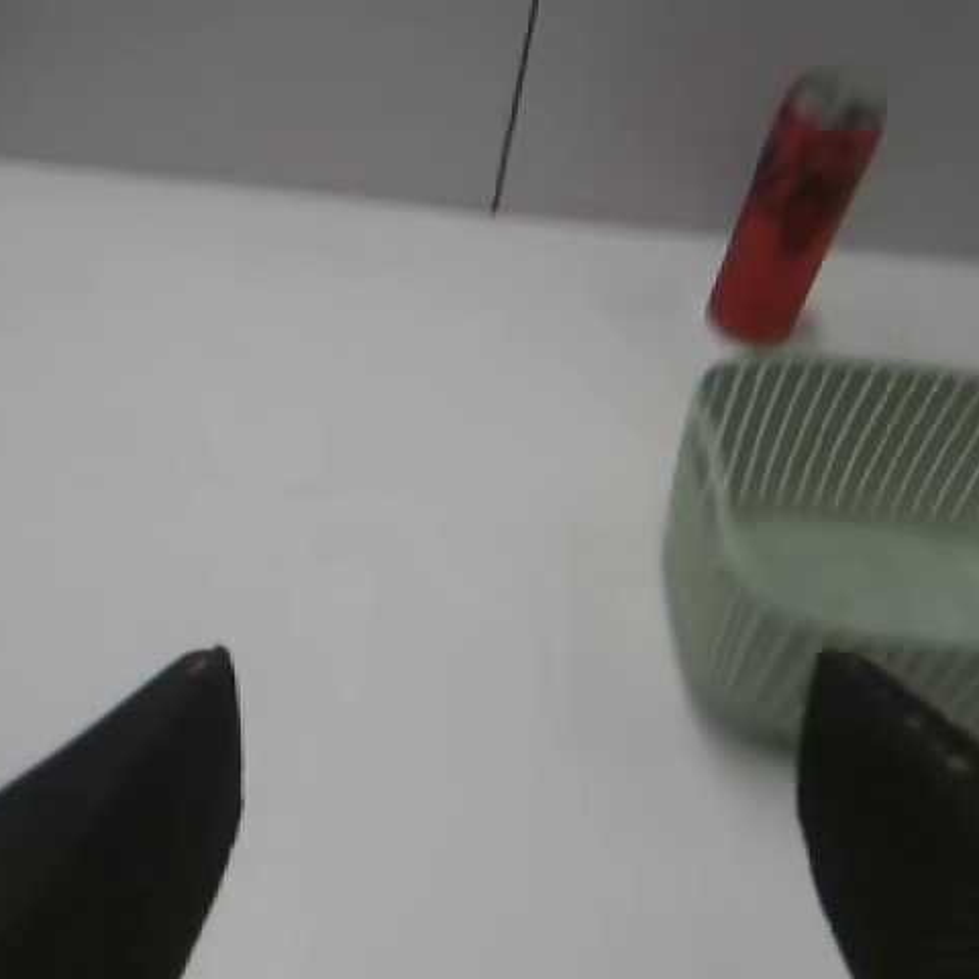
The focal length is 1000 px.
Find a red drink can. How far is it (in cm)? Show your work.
Pixel: (790, 209)
Endpoints: (734, 340), (845, 88)
Size in pixels = √((845 - 734)² + (340 - 88)²) = 275 px
Physical size ≈ 16.4 cm
Depth = focal length · physical size / size in pixels = 1000 · 16.4 / 275 = 59.6 cm
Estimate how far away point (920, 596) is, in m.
0.506
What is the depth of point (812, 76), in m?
0.606
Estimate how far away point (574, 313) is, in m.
0.687
